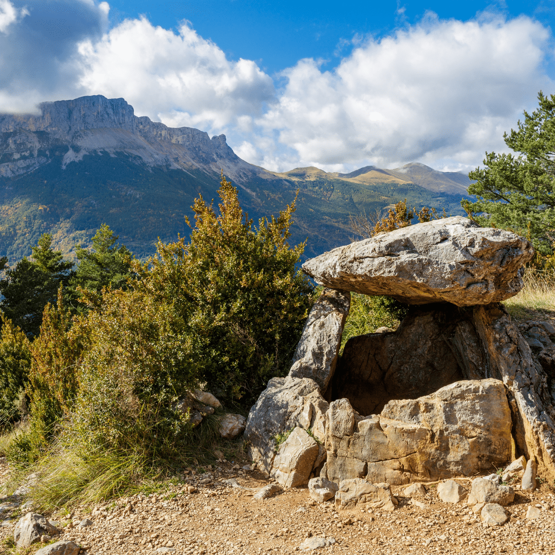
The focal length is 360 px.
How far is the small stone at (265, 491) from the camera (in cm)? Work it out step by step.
Endpoints: (253, 497), (278, 486)
Physical size: about 37.6 cm
Size in pixels = sqrt((278 - 253)^2 + (497 - 486)^2) = 27 px
Depth = focal length * physical size / size in pixels = 360 * 37.6 / 27 = 501.3 cm
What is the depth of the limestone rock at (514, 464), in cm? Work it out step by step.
Endpoints: (503, 473), (525, 459)
Physical size: about 34.6 cm
Size in pixels = sqrt((525 - 503)^2 + (473 - 459)^2) = 26 px
Depth = focal length * physical size / size in pixels = 360 * 34.6 / 26 = 479.1 cm
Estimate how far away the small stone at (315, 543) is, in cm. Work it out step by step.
Endpoints: (299, 547), (335, 540)
Physical size: about 39.7 cm
Size in pixels = sqrt((335 - 299)^2 + (547 - 540)^2) = 37 px
Depth = focal length * physical size / size in pixels = 360 * 39.7 / 37 = 386.3 cm
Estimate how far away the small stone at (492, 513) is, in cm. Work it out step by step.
Endpoints: (480, 517), (508, 517)
Physical size: about 30.4 cm
Size in pixels = 508 - 480 = 28 px
Depth = focal length * physical size / size in pixels = 360 * 30.4 / 28 = 390.9 cm
